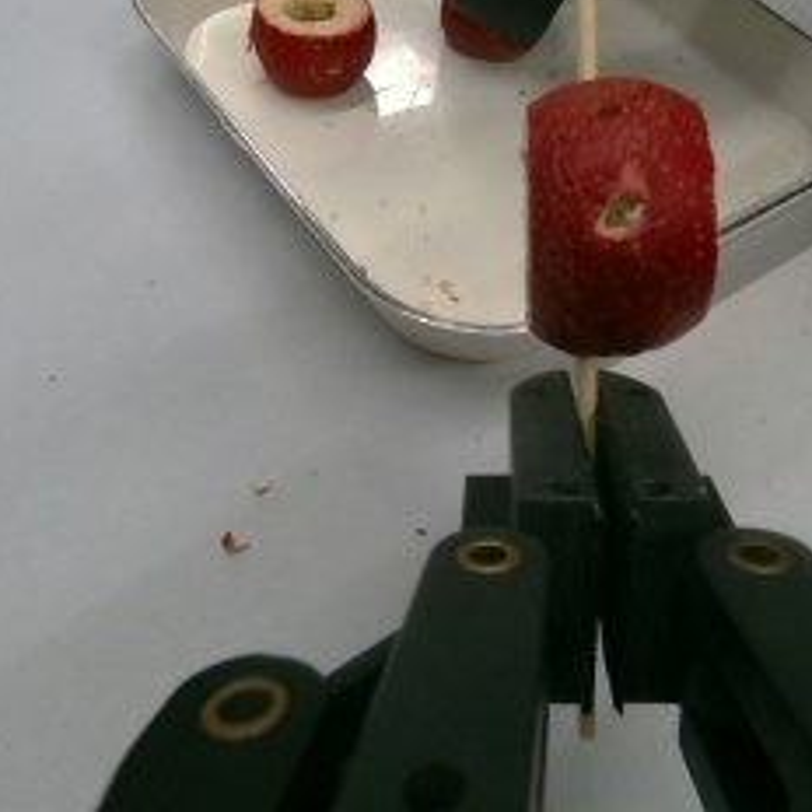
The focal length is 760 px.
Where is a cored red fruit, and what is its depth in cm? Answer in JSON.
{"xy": [621, 169], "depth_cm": 6.8}
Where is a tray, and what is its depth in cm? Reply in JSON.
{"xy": [390, 159], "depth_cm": 18.0}
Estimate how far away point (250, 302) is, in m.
0.155
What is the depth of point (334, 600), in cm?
12.4
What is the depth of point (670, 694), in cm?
7.4
